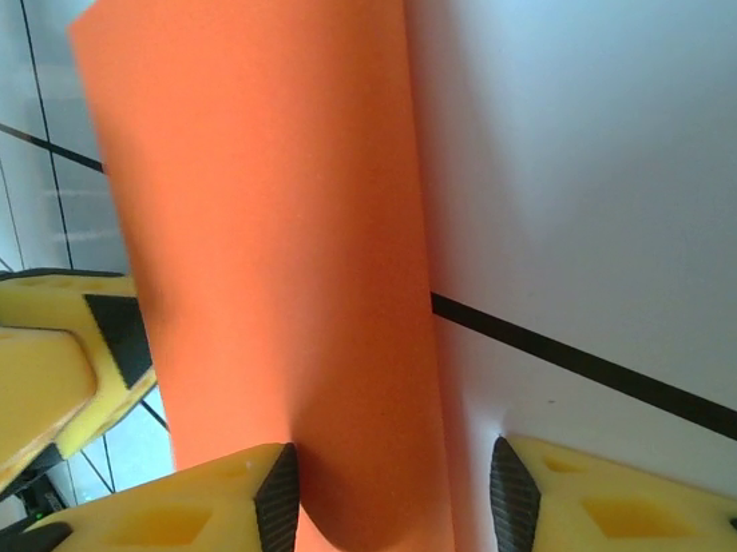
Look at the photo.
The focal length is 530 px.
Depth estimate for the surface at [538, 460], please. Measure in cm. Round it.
~8 centimeters.
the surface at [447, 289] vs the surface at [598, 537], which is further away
The surface at [447, 289].
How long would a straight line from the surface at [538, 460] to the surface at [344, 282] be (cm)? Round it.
~4 centimeters.
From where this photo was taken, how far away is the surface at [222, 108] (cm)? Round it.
~10 centimeters.
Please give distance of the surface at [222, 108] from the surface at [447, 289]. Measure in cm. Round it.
~5 centimeters.
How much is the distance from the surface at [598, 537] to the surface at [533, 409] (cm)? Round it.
~3 centimeters.
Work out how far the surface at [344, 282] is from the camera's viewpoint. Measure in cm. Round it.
~9 centimeters.
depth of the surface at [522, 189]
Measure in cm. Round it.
~8 centimeters.
